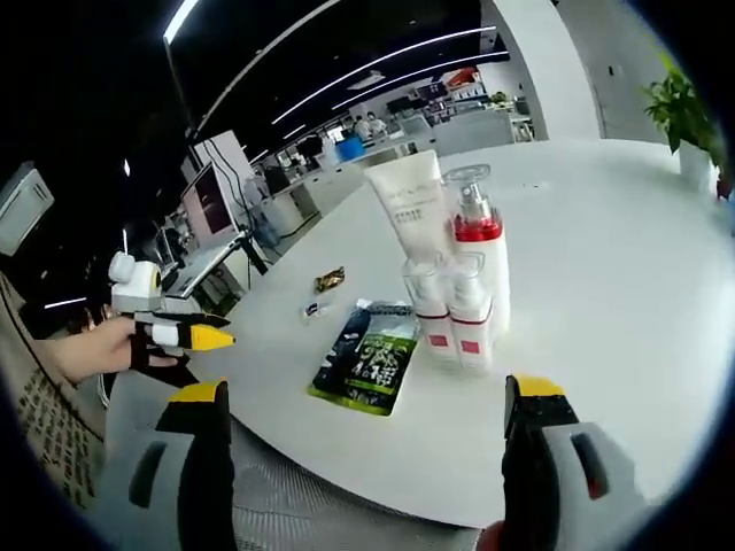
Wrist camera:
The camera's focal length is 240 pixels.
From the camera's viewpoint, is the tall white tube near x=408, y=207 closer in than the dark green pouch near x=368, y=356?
yes
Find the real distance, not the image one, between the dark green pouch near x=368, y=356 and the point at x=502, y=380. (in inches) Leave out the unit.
5.9
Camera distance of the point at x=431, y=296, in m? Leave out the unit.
0.163
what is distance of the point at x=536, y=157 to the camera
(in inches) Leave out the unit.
22.1
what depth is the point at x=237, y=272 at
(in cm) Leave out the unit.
185.6
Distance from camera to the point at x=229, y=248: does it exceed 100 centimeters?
no
